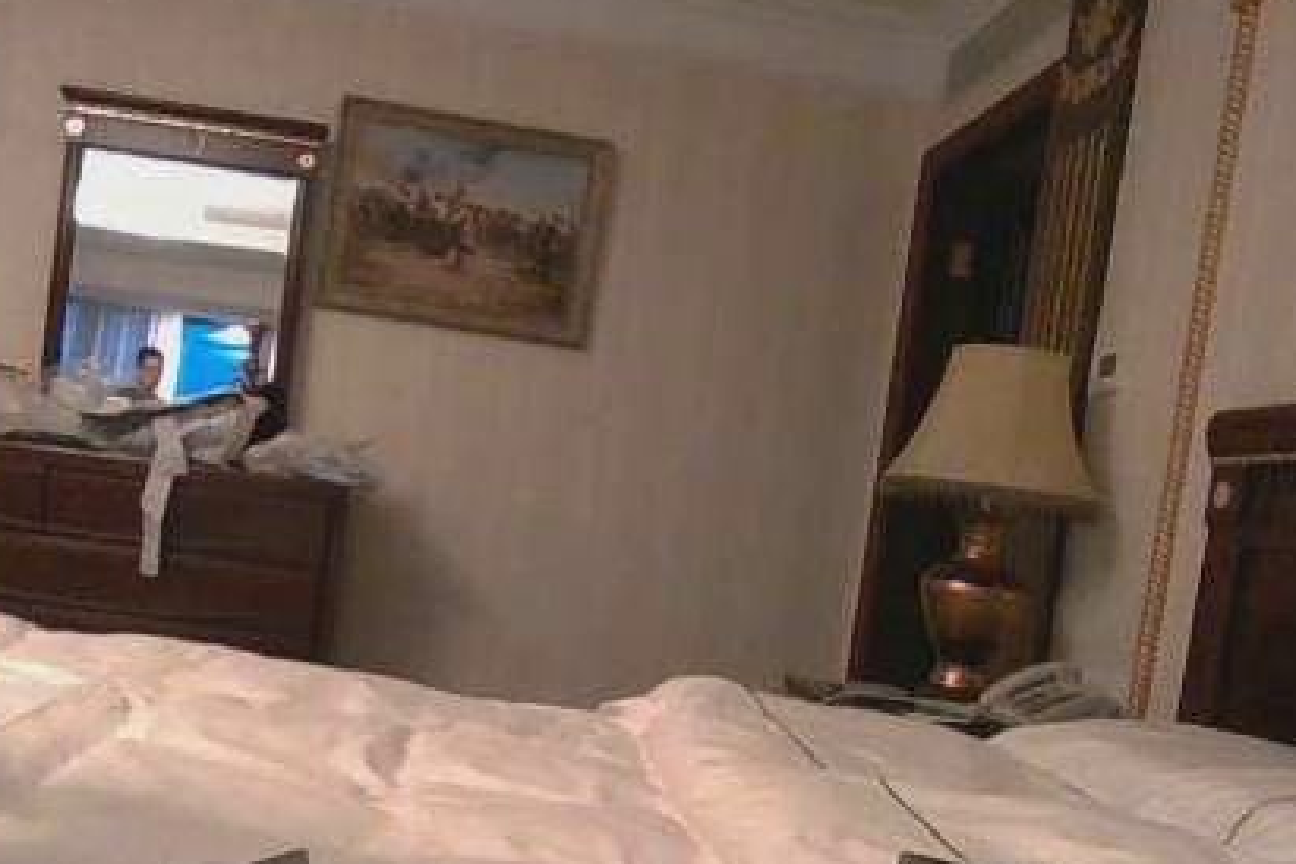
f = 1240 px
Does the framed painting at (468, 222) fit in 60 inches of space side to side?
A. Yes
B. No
A
